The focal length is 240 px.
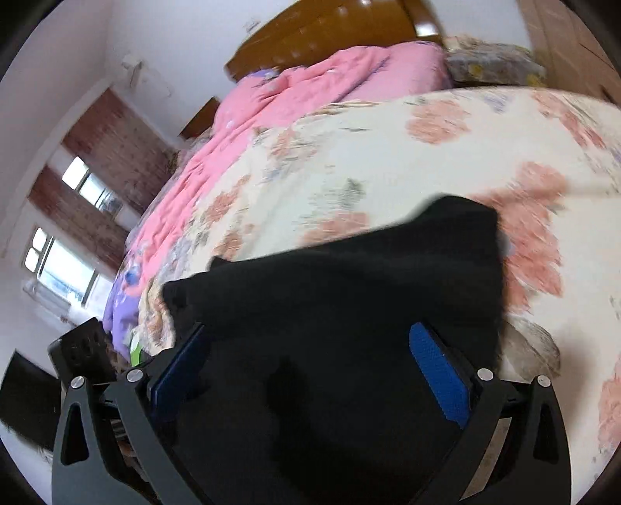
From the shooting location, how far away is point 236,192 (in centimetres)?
47.4

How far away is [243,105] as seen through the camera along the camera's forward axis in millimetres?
1182

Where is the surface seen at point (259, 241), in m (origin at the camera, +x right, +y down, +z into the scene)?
(-0.069, -0.022, 0.311)

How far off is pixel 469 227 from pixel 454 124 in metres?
0.180

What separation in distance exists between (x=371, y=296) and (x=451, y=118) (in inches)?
9.94

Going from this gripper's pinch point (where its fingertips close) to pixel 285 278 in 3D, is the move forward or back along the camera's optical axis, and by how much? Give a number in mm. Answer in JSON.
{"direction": "forward", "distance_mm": 26}

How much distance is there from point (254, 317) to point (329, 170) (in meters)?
0.225

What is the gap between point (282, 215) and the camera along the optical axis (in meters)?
0.312

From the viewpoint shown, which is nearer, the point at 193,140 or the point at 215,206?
the point at 215,206

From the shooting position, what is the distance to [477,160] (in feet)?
0.576

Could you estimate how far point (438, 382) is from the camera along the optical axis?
0.234ft

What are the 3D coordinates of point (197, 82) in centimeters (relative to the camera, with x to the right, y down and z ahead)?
(-136.6, -208.8, 202.4)

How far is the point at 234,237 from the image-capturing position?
0.361 meters

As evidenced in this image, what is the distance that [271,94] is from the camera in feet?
3.717

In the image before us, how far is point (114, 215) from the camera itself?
306.8 centimetres

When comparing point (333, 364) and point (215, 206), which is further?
point (215, 206)

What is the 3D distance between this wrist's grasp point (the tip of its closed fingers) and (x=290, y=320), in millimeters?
30

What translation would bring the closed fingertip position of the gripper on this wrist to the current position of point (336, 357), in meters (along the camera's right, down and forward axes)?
(0.014, 0.025, 0.010)

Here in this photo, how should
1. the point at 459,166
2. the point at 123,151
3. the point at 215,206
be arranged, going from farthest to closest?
the point at 123,151
the point at 215,206
the point at 459,166

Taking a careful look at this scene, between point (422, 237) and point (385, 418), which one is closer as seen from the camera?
point (385, 418)

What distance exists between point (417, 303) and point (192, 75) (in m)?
3.195

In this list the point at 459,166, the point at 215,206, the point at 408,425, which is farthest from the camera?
the point at 215,206

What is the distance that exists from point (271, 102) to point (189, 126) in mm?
2697

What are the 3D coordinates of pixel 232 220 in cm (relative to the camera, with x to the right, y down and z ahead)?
(-14.1, -6.6, 40.3)

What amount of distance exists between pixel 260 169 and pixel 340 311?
0.406 m

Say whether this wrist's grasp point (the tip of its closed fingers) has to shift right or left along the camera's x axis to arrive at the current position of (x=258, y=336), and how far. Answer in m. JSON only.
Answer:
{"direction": "left", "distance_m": 0.039}

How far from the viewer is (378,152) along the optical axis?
10.50 inches
